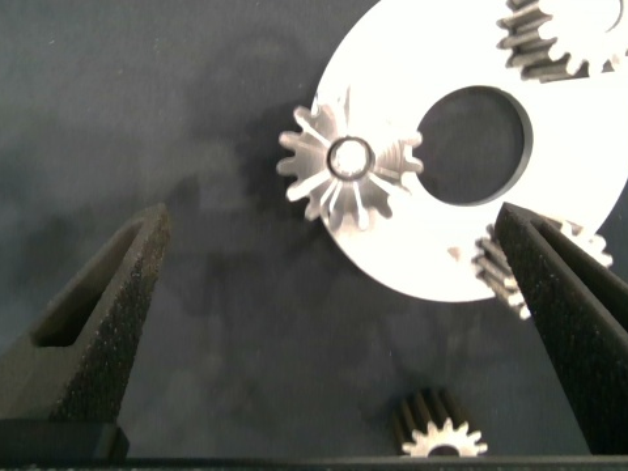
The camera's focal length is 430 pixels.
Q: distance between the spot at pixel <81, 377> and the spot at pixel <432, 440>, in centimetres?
~17.5 centimetres
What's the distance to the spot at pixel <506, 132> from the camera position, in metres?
~0.184 metres
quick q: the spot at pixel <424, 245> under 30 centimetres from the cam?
yep
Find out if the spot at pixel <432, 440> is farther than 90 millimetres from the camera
yep
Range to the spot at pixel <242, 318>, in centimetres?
~20.5 centimetres
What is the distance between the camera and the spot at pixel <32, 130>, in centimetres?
~17.6 centimetres
